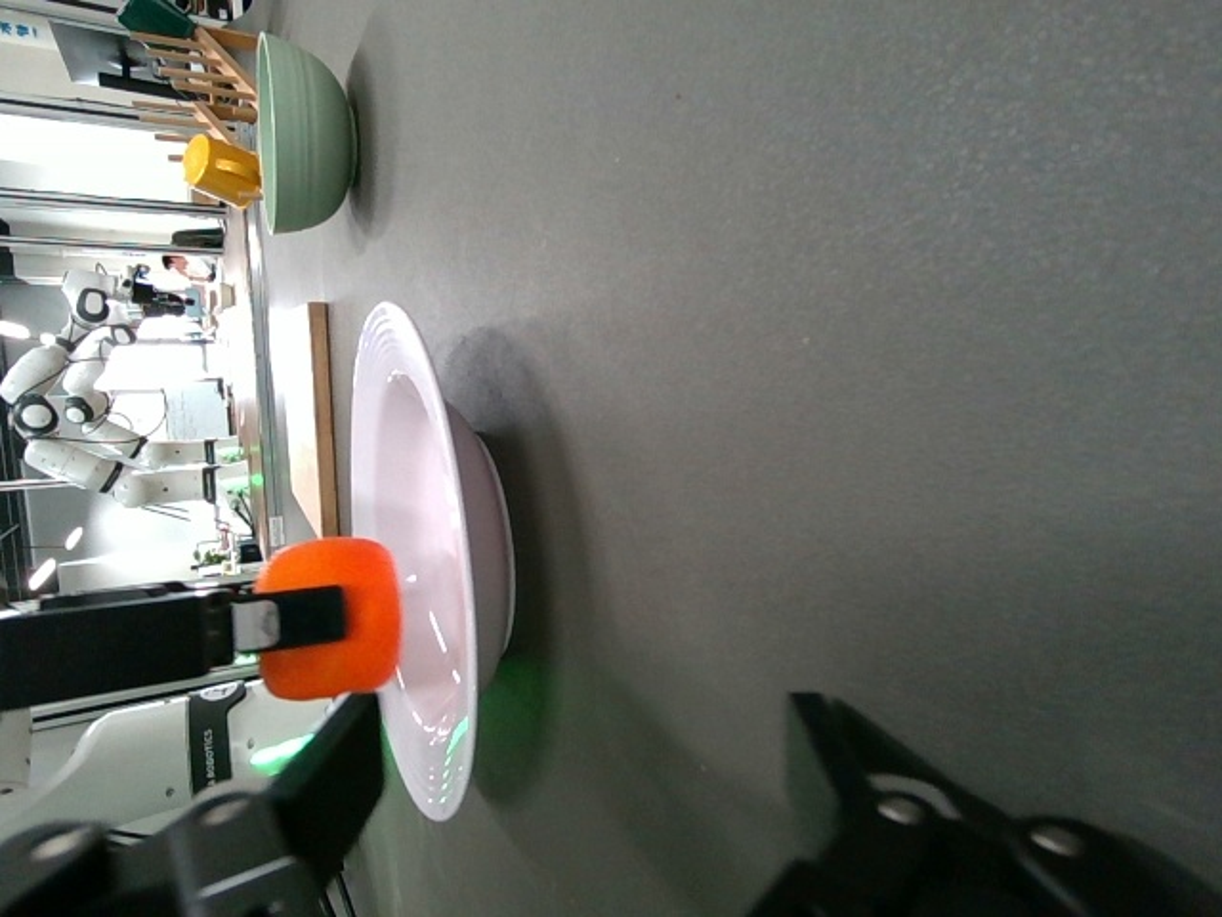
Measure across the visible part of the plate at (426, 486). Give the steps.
True size ~ 17.2 cm
Edge pixels: (396, 306), (469, 774)
Apparent size = sqrt((469 - 396)**2 + (774 - 306)**2) = 474 px
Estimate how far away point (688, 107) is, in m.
0.172
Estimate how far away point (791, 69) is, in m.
0.142
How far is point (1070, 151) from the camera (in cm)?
9.9
